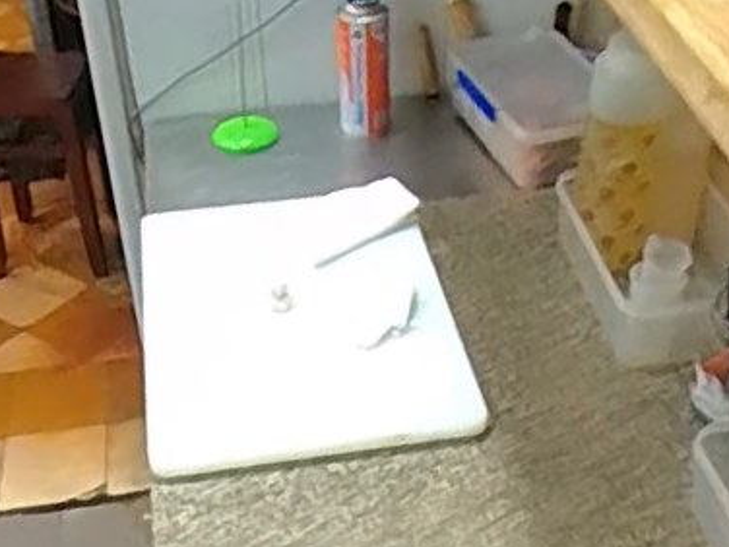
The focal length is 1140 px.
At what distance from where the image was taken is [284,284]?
1.189m

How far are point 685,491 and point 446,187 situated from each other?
0.726 meters

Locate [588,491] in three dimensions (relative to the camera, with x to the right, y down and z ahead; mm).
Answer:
(194, 189, 975)

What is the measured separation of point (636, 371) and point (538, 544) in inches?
10.46

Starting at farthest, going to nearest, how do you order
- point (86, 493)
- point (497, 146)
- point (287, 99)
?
1. point (86, 493)
2. point (287, 99)
3. point (497, 146)

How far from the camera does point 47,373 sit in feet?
8.882

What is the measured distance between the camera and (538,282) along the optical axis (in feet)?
4.084

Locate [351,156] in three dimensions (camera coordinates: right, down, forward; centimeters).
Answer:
(-1.6, -15.6, 154.4)

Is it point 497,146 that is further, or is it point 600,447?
point 497,146

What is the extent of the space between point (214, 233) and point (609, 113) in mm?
452

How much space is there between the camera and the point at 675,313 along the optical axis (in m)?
1.100

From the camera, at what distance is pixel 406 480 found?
3.276ft

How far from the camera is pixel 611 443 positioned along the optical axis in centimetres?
102.8

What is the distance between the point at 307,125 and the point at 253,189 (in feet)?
0.387

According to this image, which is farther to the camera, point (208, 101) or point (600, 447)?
point (208, 101)

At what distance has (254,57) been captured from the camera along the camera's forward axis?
158.1 centimetres

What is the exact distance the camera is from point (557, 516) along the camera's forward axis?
952 mm

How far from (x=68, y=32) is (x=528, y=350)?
2006mm

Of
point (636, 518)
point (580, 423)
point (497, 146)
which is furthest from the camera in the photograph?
point (497, 146)

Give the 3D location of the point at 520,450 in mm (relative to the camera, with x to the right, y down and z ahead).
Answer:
(142, 160, 1023)

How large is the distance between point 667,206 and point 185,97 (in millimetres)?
749

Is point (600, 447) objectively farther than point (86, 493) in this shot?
No

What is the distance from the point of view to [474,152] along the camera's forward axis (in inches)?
64.73
